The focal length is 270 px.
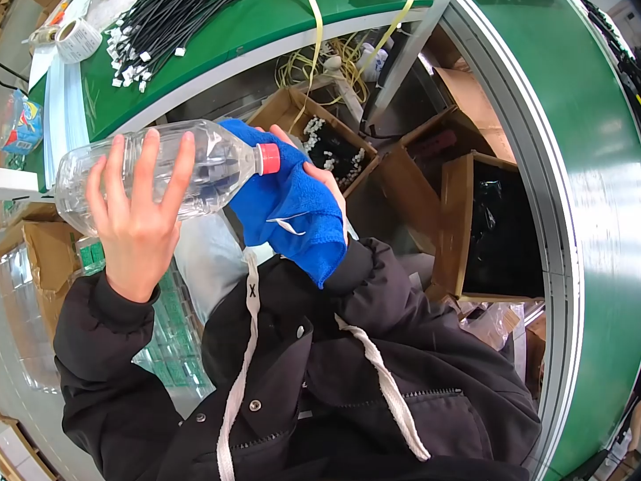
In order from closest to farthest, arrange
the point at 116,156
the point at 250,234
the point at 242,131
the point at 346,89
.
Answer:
the point at 116,156
the point at 242,131
the point at 250,234
the point at 346,89

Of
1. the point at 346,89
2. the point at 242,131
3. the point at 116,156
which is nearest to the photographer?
the point at 116,156

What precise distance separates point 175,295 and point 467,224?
837 millimetres

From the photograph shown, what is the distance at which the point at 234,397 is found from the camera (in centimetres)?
21.3

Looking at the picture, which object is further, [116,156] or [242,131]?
[242,131]

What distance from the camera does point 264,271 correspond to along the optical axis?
0.463 metres

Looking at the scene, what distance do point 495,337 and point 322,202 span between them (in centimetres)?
99.1

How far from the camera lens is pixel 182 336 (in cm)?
75.7

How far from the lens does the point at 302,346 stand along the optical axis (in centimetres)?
24.8

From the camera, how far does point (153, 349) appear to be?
75.1 centimetres

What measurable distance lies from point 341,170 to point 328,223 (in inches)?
29.73

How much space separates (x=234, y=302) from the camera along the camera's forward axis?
440 mm

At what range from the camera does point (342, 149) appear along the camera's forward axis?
37.25 inches

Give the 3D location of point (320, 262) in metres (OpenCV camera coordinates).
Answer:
(0.000, 0.022, 0.280)

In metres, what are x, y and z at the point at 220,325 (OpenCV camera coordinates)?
(-0.172, 0.148, 0.433)

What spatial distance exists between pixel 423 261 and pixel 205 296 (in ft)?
2.929

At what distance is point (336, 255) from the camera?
27.1 cm

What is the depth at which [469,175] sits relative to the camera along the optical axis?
0.532 meters

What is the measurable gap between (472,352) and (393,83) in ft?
1.977

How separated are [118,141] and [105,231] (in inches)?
3.03

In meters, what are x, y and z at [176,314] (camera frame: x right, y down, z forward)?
(-0.458, 0.243, 0.761)

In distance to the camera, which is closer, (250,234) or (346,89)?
(250,234)

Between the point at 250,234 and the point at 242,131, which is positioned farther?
the point at 250,234
